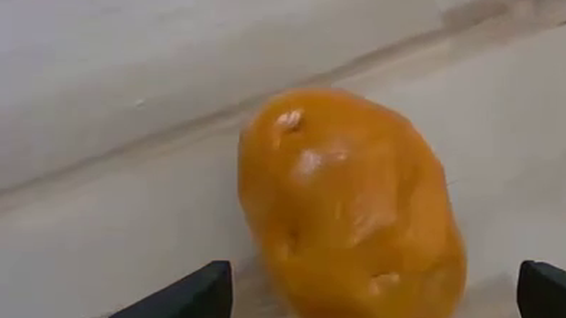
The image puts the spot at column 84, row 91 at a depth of 188 mm.
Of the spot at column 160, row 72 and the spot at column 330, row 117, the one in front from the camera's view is the spot at column 330, row 117.
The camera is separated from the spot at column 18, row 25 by 192 mm.
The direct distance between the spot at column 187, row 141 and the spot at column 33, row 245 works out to 66 mm.
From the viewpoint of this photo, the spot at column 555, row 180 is 184 mm away.
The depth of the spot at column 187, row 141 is 185 mm.
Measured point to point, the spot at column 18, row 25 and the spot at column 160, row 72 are 55 mm apart.
